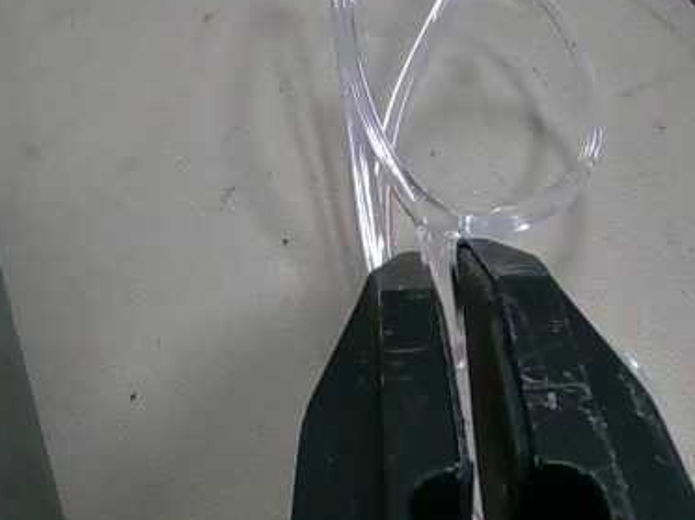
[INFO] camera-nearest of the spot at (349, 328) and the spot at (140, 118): spot at (349, 328)
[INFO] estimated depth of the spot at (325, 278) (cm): 12.5
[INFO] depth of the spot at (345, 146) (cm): 13.1
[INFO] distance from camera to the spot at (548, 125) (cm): 13.1
